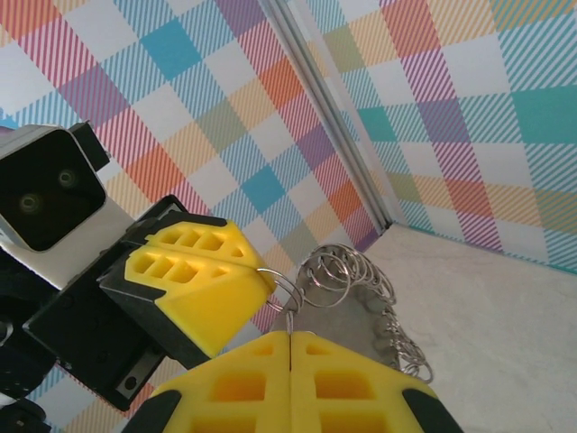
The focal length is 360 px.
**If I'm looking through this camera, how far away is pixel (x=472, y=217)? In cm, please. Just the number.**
74.4

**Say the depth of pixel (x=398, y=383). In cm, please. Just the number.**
6.4

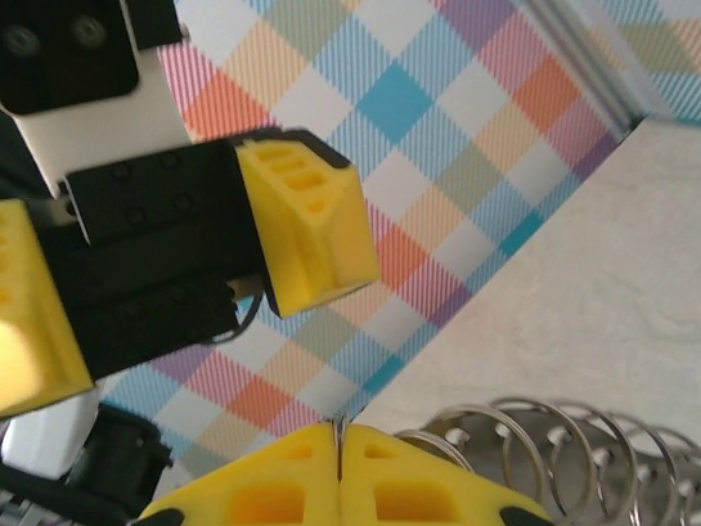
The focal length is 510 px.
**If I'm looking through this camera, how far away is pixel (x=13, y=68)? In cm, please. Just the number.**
14.0

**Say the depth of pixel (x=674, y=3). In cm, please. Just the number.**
57.1

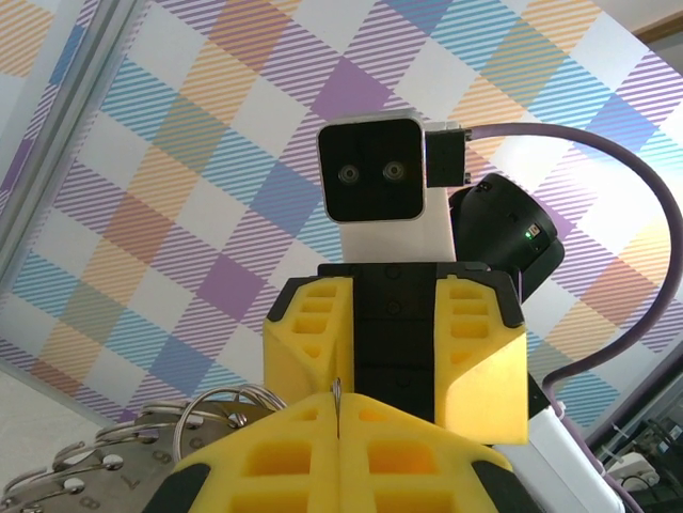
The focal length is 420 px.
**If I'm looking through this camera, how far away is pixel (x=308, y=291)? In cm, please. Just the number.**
15.3

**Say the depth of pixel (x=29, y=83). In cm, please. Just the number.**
53.7

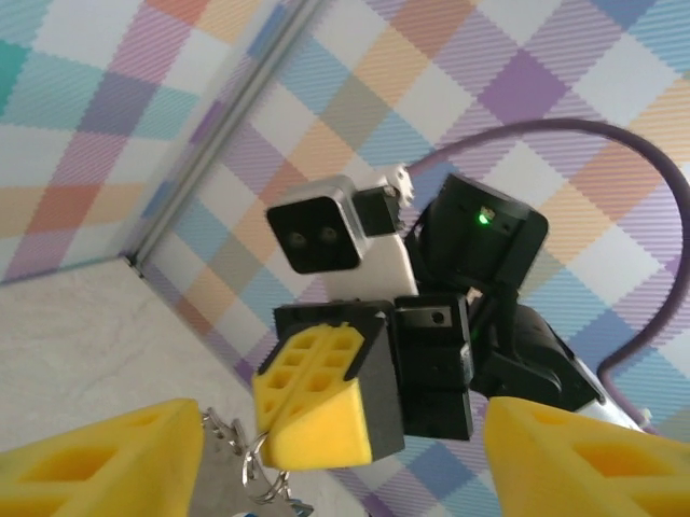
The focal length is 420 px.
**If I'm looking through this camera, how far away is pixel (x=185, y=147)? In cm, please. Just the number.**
72.1

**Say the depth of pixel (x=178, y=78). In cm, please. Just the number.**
58.3

